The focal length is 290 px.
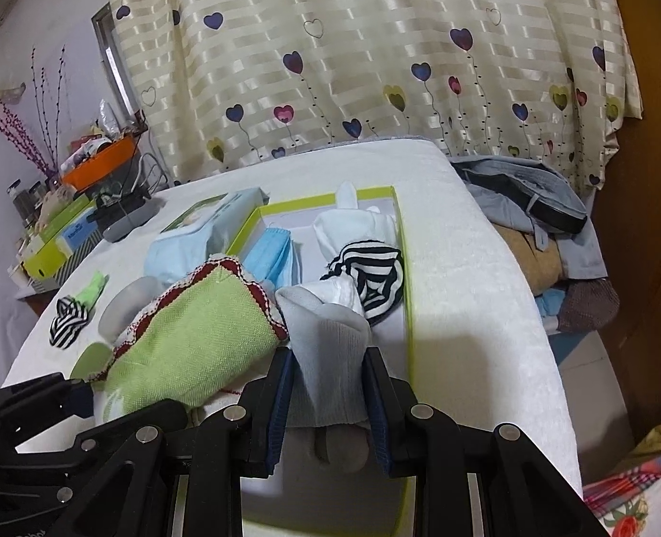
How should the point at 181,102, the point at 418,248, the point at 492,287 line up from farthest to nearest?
the point at 181,102 > the point at 418,248 > the point at 492,287

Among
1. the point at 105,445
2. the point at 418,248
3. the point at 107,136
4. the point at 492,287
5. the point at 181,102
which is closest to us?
the point at 105,445

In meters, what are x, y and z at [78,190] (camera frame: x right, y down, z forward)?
(-0.804, -0.266, 0.661)

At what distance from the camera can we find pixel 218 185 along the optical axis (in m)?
0.543

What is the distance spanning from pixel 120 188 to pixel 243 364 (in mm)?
969

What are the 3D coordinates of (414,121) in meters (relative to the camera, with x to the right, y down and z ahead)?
(0.211, -0.370, 0.655)

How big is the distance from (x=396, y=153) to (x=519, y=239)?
292 millimetres

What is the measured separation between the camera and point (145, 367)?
0.108 meters

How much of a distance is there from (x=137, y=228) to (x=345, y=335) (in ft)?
1.910

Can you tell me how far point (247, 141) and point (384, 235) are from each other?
60.9 cm

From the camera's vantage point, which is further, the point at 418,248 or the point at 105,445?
the point at 418,248

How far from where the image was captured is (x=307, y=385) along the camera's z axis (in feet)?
0.359

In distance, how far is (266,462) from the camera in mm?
63

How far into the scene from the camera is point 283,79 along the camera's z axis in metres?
0.624

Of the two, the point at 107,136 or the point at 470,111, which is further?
the point at 107,136

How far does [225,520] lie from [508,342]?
182 mm

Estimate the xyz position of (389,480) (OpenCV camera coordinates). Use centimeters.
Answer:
(3.1, 10.6, 11.8)

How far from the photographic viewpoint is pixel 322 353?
0.354 ft

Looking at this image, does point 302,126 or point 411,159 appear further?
point 302,126

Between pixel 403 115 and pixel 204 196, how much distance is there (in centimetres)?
50.7

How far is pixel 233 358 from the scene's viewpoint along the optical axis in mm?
113

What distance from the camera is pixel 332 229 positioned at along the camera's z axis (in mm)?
226

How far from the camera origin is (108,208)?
1.598 ft
